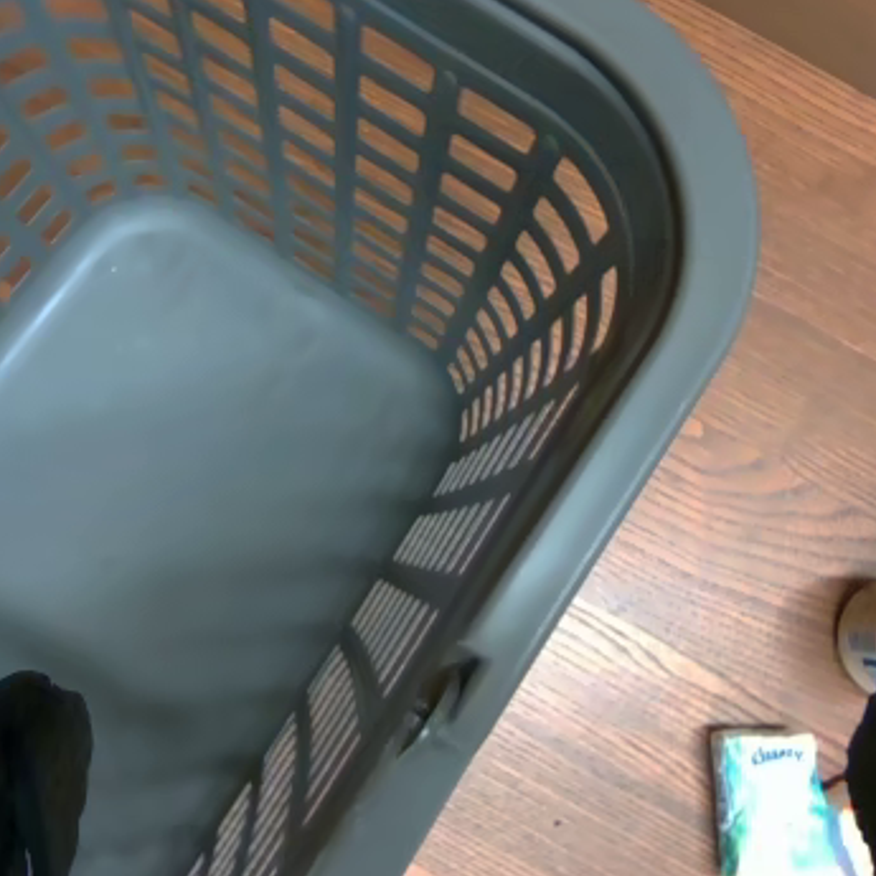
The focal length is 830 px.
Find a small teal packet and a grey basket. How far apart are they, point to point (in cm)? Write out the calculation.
Small teal packet: at (775, 839), depth ~ 41.1 cm
Grey basket: at (308, 224), depth ~ 38.5 cm
Difference in the image plane ~ 37.9 cm
Depth difference = 41.1 - 38.5 = 2.6 cm
Total distance = sqrt(difference in the image plane**2 + depth difference**2) = sqrt(37.9**2 + 2.6**2) = 38.0 cm
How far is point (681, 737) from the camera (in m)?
0.447
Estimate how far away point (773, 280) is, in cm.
50.3
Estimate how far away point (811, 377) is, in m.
0.493
